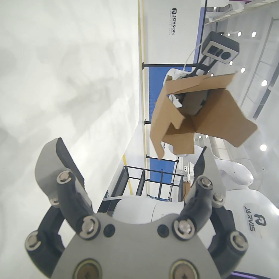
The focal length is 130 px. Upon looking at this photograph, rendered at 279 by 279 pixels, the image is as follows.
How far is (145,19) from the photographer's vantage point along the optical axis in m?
2.25

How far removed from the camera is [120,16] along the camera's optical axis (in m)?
0.35

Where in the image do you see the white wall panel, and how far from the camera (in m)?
[173, 23], 2.174 m

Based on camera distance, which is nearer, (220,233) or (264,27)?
(220,233)

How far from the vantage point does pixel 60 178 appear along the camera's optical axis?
0.240 feet

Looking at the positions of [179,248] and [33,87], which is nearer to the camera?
[179,248]

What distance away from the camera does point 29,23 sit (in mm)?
133

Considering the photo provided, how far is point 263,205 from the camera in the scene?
0.36 m

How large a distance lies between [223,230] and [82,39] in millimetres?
321

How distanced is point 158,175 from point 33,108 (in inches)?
146.54

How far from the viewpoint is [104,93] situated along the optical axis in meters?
0.33

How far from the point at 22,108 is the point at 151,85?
3103mm

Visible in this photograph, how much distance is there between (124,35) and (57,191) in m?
0.48

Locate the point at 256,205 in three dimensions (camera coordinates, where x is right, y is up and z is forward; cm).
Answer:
(36.0, -20.3, 36.3)

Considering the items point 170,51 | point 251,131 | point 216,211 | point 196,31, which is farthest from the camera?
point 170,51

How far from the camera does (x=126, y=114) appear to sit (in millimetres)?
534

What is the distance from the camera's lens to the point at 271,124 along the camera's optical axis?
3605mm

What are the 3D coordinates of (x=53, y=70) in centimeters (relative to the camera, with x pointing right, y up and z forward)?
(-12.5, 10.1, 17.8)
